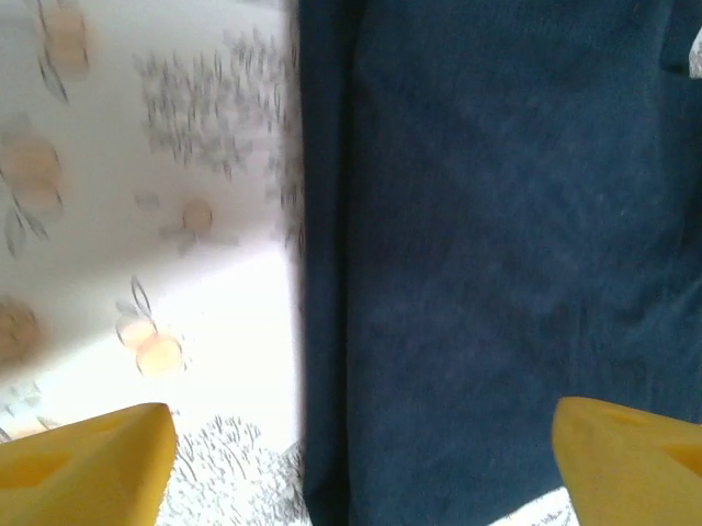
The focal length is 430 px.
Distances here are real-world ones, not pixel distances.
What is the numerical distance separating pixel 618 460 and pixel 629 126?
0.621 ft

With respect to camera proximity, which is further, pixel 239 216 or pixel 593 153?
pixel 593 153

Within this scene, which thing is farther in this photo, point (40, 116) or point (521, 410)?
point (521, 410)

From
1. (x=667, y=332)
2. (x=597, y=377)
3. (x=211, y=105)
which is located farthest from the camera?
(x=667, y=332)

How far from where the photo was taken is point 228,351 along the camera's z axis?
0.442 feet

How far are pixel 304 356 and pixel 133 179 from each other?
7.7cm

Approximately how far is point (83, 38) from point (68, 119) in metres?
0.02

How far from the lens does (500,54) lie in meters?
0.16

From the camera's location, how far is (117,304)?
0.12 meters

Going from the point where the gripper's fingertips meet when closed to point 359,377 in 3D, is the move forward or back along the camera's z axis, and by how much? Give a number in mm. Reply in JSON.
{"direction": "forward", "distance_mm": 53}

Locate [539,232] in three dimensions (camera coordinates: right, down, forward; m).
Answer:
(0.081, -0.014, 0.187)

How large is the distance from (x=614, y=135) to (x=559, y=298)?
8.2 cm

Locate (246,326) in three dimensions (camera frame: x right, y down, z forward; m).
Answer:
(-0.035, 0.020, 0.137)

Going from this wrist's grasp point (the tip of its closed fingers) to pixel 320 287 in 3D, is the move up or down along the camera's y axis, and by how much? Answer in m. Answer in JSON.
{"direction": "up", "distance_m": 0.026}

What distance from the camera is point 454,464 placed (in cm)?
16.6

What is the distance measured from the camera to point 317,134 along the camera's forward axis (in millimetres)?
144

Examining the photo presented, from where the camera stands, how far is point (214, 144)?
0.425ft

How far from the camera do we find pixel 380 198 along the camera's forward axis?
147mm

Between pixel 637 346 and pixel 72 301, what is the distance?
0.26 meters

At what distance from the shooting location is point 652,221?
0.748 ft

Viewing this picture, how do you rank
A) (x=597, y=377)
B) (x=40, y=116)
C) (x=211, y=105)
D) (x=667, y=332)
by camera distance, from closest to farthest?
(x=40, y=116), (x=211, y=105), (x=597, y=377), (x=667, y=332)

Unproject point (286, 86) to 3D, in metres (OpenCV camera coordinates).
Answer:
(-0.022, -0.059, 0.140)

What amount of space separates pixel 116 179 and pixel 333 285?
7.3 centimetres

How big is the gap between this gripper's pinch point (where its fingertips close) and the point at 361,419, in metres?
0.06

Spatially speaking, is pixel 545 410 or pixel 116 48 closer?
pixel 116 48

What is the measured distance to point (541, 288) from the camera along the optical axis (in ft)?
0.62

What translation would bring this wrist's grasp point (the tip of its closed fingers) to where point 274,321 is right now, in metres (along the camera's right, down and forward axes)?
(-0.028, -0.015, 0.048)
